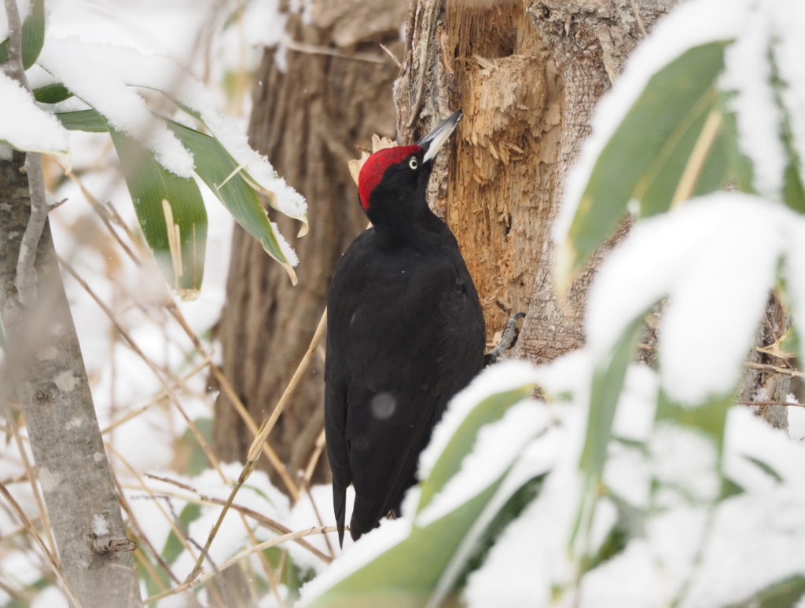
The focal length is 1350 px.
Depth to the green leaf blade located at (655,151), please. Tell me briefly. Measured from the camera, the green leaf blade located at (655,151) is 34.6 inches away.
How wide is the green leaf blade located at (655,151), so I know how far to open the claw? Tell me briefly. The green leaf blade located at (655,151) measures 2.8 inches across.
